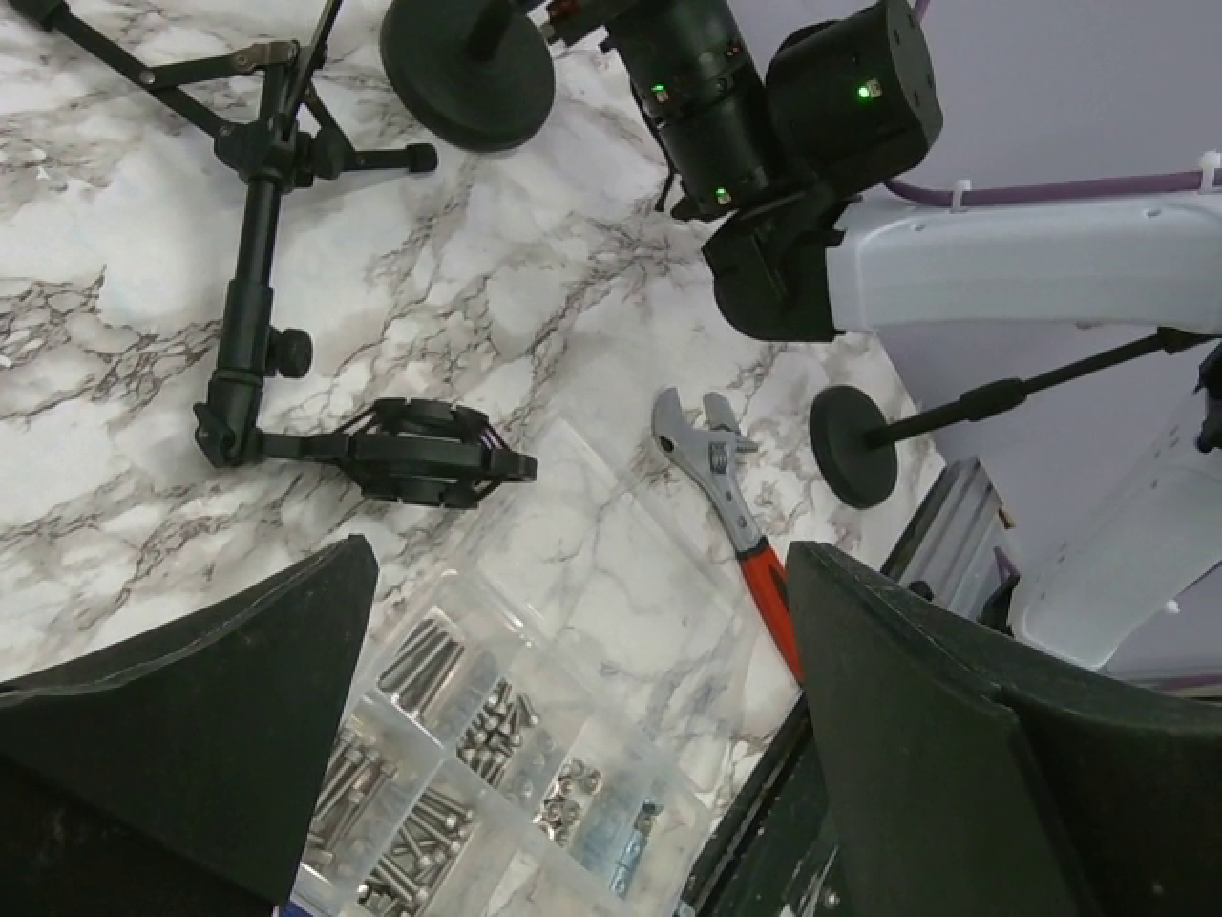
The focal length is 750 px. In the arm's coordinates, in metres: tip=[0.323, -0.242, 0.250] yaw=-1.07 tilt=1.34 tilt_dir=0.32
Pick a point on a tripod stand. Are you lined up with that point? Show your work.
Tripod stand: pixel (426, 453)
Spot straight below the gripper: (266, 677)
Gap right in the image ≈ 0.023 m
Gap up in the image ≈ 0.078 m
Image right, in the arm's axes = (cos(yaw), sin(yaw)) = (cos(-1.07), sin(-1.07)) = (0.480, -0.877)
Image up, in the arm's axes = (-sin(yaw), cos(yaw)) = (0.877, 0.480)
Move = gap right × image right + gap up × image up = 0.023 × (0.480, -0.877) + 0.078 × (0.877, 0.480) = (0.079, 0.017) m
New position = tip + move = (0.323, -0.242) + (0.079, 0.017) = (0.402, -0.225) m
Length of the move = √(0.079² + 0.017²) = 0.081 m
Lined up (within 0.02 m)? 0.081 ≥ 0.02, so no
